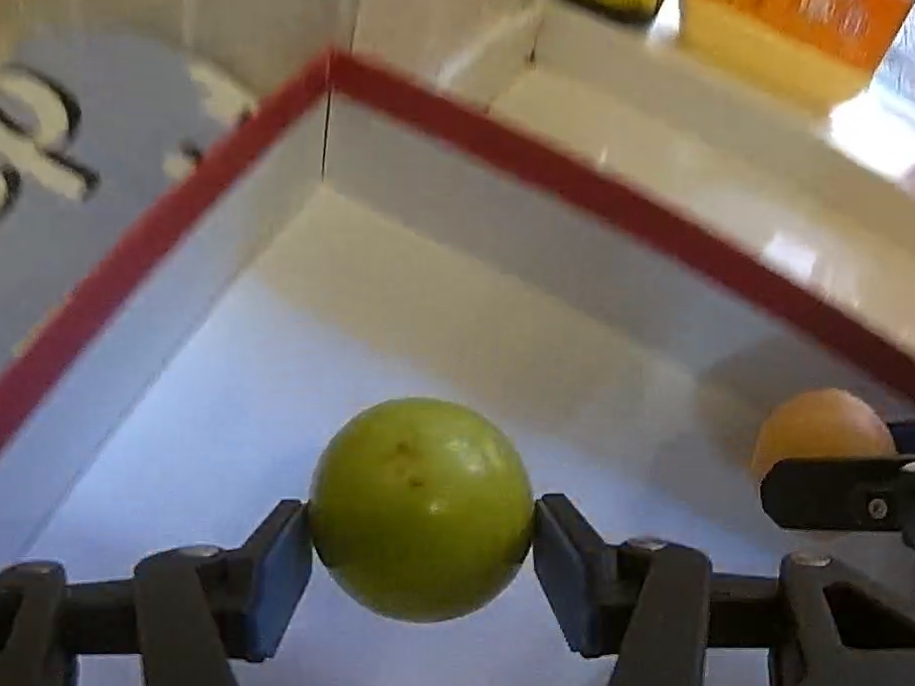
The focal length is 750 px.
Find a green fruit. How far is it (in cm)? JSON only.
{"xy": [421, 491], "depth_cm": 12.7}
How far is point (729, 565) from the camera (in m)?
0.23
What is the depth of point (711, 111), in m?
0.46
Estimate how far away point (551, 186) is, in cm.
24.7
